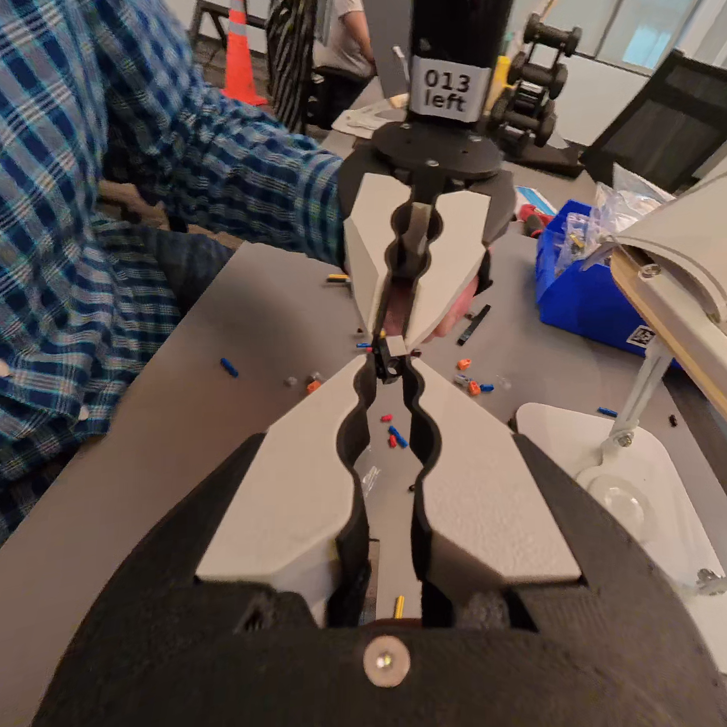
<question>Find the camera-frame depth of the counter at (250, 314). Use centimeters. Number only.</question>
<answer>43.5</answer>
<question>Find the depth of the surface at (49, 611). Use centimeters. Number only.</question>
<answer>21.9</answer>
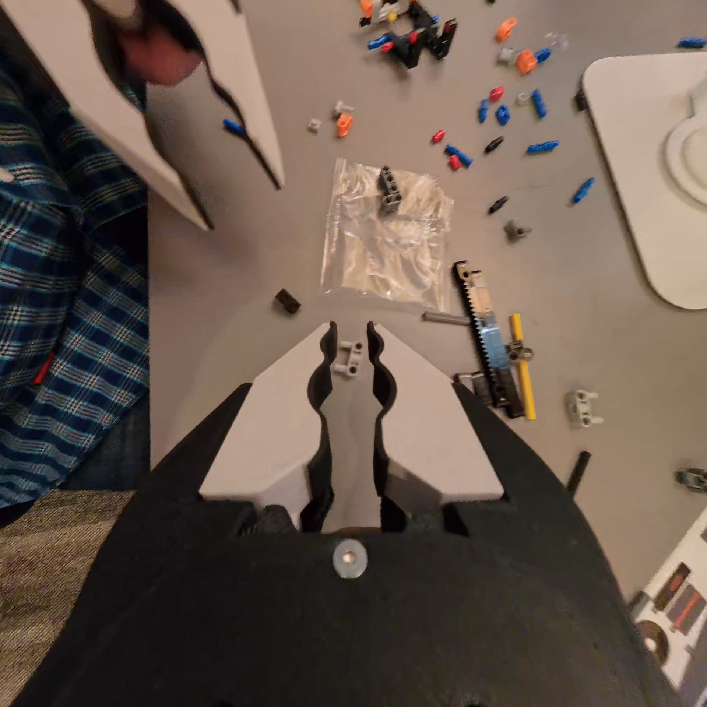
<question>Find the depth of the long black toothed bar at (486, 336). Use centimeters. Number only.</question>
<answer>19.8</answer>
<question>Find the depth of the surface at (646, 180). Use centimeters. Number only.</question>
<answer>23.2</answer>
